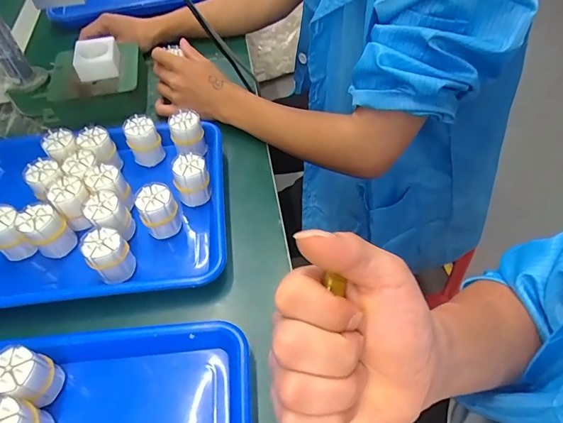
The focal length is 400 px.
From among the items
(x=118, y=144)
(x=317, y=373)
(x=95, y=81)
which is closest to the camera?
(x=317, y=373)

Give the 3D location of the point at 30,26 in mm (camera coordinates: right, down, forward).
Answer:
(-453, -333, 718)

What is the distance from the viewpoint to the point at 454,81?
1.333 feet

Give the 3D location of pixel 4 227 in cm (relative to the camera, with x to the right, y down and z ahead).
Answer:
(-28.7, 1.7, 41.4)

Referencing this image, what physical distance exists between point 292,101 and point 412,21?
0.560 m

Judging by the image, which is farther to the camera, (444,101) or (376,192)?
(376,192)

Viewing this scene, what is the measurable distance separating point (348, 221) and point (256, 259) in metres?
0.288

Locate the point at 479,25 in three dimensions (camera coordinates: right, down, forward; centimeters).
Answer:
(19.1, -17.9, 38.5)

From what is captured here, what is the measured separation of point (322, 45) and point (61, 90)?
387mm

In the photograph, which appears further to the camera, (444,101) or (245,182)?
(245,182)

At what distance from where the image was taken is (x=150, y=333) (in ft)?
1.231

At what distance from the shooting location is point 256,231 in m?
0.492

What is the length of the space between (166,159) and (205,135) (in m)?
0.063

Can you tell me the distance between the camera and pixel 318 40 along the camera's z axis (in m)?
0.558

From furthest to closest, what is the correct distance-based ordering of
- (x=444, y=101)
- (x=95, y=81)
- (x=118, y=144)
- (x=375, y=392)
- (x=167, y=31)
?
1. (x=167, y=31)
2. (x=95, y=81)
3. (x=118, y=144)
4. (x=444, y=101)
5. (x=375, y=392)

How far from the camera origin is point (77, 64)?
22.42 inches

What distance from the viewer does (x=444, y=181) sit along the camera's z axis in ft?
2.131

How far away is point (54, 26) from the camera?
0.746 meters

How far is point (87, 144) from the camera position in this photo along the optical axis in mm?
483

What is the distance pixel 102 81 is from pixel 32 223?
0.262m

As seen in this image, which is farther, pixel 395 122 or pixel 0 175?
pixel 0 175

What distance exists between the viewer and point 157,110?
1.942ft

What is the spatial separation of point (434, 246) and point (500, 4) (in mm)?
505
